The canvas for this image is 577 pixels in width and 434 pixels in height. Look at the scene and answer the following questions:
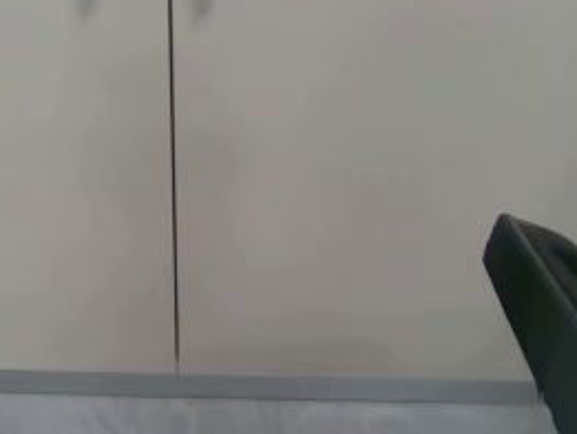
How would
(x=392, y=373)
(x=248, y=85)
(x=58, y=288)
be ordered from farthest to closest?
(x=392, y=373) → (x=58, y=288) → (x=248, y=85)

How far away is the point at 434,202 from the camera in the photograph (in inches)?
25.14

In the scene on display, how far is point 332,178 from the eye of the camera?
0.614 metres

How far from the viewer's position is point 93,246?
0.642 meters

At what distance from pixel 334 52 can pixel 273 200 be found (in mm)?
143

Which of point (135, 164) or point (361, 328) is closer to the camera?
point (135, 164)

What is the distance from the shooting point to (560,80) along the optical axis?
573 mm

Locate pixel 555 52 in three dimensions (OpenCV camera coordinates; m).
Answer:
(0.189, -0.117, 0.559)

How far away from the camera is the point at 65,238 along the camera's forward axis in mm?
634

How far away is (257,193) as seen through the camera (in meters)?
0.618

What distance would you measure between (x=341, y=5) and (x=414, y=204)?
19.5 centimetres

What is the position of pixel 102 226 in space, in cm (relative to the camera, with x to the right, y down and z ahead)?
(-16.8, 0.9, 62.8)

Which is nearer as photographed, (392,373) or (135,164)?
(135,164)

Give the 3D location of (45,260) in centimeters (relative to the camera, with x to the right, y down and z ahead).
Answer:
(-23.0, 4.0, 64.8)

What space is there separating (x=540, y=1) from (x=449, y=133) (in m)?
0.114

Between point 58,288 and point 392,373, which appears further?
point 392,373

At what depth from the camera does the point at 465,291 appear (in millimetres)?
714

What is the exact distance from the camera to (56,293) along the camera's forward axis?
67.6cm

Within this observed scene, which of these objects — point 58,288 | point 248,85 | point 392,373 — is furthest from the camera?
point 392,373

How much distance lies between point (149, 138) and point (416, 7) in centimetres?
22.0

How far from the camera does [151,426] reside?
2.776 ft

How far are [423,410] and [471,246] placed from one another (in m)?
0.314

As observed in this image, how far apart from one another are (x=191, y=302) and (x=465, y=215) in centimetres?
26.6
